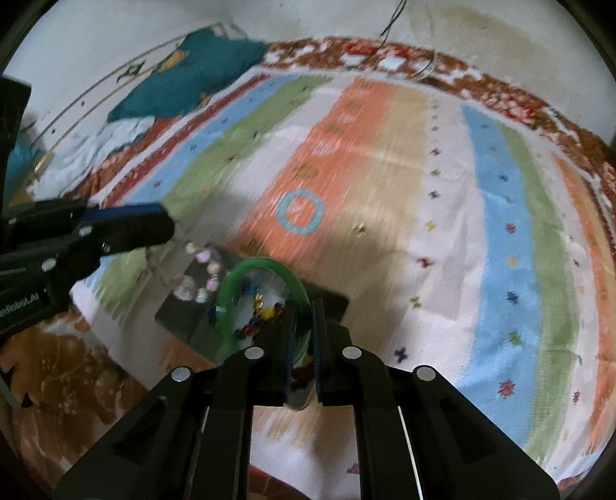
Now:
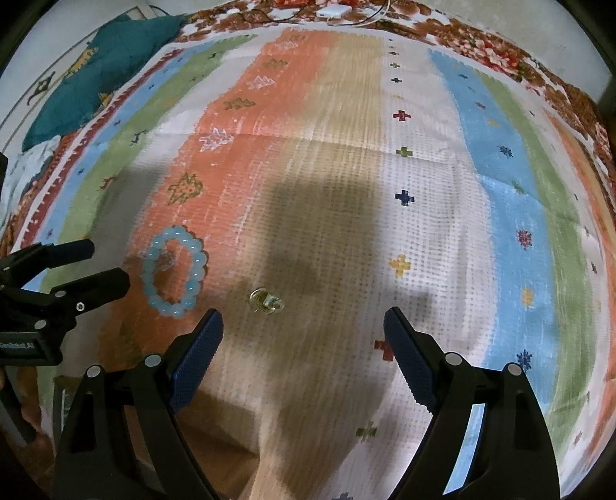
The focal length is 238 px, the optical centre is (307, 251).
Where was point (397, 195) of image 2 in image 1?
[429, 193]
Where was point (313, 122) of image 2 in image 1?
[383, 149]
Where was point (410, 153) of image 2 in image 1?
[439, 173]
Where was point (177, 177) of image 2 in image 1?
[298, 164]
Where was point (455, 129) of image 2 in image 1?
[469, 163]
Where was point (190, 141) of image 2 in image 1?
[303, 146]
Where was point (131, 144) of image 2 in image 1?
[249, 139]
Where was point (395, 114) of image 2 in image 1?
[432, 151]
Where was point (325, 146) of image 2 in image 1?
[391, 164]
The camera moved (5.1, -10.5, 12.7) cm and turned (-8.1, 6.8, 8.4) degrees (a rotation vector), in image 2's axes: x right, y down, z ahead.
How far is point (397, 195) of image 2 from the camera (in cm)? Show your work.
Same point in image 1: (429, 193)
Lens distortion: too large to triangulate
Depth by eye ≈ 18.1 cm
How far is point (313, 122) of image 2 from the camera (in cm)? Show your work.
Same point in image 1: (383, 149)
Lens distortion: too large to triangulate
Depth by eye ≈ 22.2 cm
